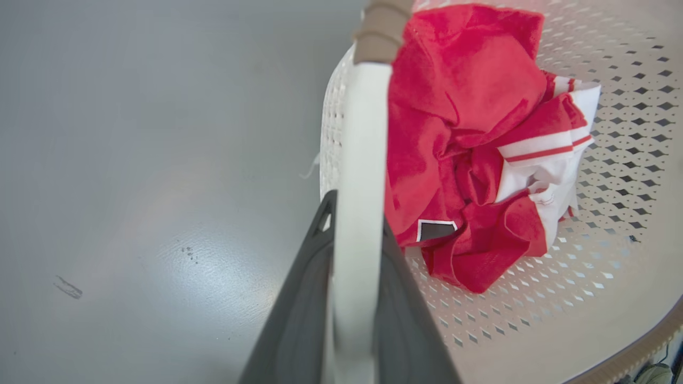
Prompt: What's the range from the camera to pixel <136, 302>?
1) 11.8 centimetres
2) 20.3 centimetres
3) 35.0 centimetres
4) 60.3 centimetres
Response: 2

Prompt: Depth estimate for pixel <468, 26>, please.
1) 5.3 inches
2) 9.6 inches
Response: 1

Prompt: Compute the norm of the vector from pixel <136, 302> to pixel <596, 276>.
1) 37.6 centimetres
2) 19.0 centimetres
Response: 1

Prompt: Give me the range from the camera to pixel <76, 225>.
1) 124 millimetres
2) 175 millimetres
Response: 2

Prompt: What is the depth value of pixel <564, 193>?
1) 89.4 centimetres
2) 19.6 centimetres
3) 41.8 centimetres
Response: 2

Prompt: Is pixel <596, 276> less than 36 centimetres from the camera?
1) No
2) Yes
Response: 2

